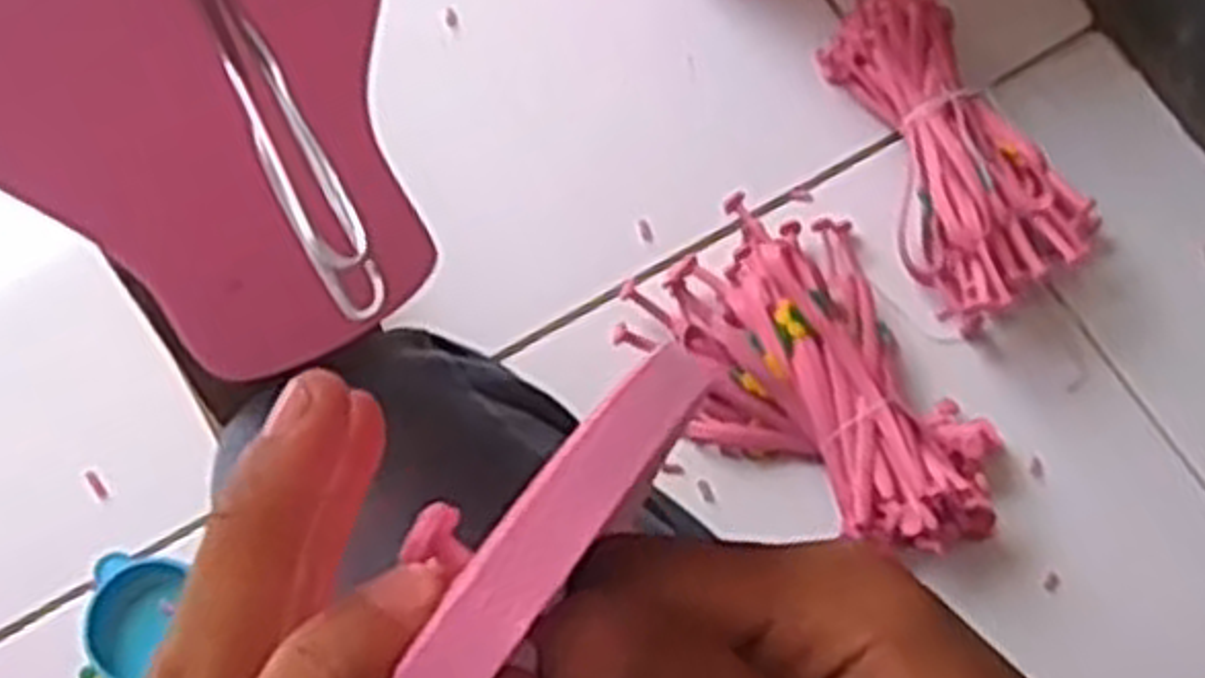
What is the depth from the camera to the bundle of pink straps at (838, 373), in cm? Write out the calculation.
Edges: (730, 200), (976, 543)
Physical size parallel to the image plane ≈ 23.7 cm
Size in pixels = √((976 - 730)² + (543 - 200)²) = 422 px
Focal length ≈ 1390 px
Depth = focal length · physical size / size in pixels = 1390 · 23.7 / 422 = 78.1 cm
